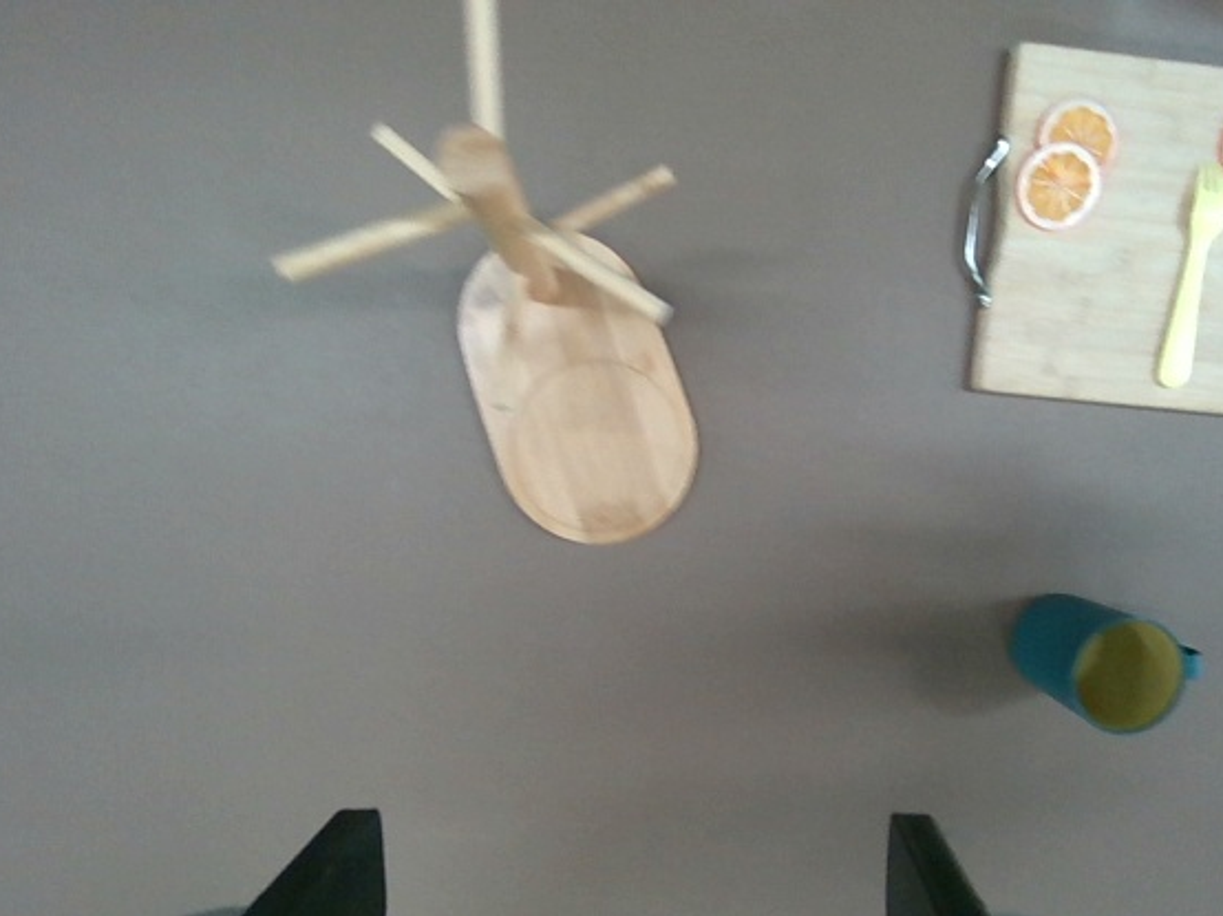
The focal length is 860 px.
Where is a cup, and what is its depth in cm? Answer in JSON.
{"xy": [1107, 663], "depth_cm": 61.2}
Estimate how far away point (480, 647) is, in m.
0.622
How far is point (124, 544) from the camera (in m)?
0.589
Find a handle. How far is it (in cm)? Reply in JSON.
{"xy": [1179, 343], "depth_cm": 61.7}
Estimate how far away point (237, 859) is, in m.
0.628
